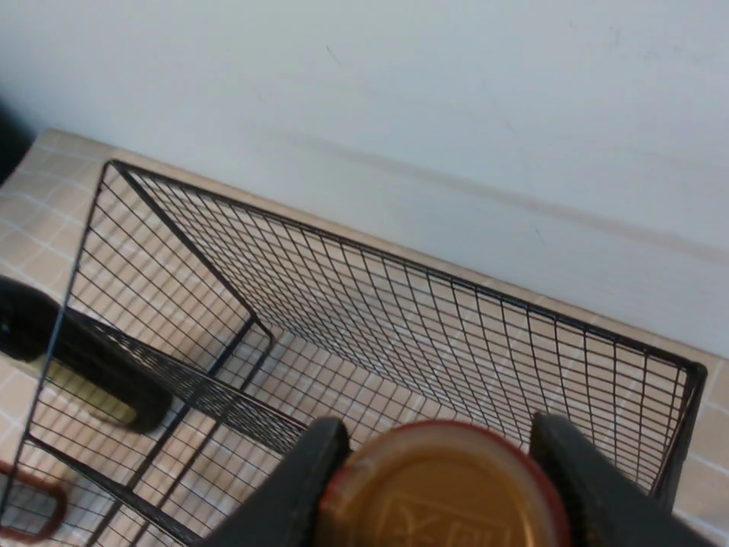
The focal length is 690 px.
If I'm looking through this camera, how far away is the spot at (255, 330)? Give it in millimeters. 654mm
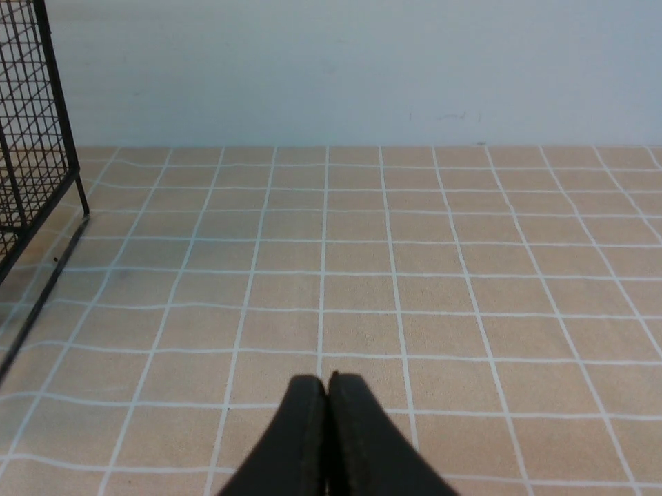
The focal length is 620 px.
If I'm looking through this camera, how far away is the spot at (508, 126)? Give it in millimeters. 577mm
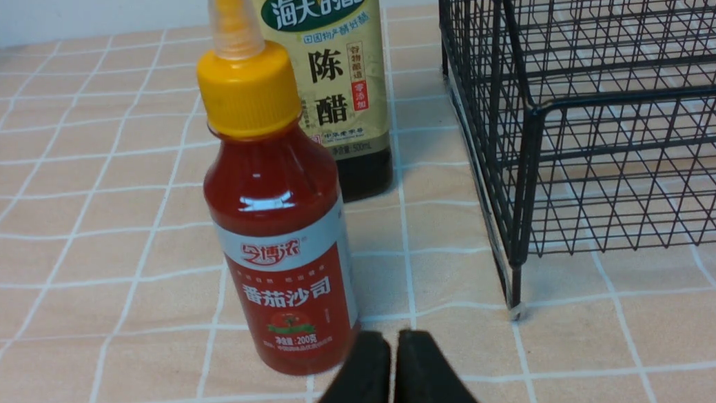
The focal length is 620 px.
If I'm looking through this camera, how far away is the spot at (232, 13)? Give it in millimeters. 191mm
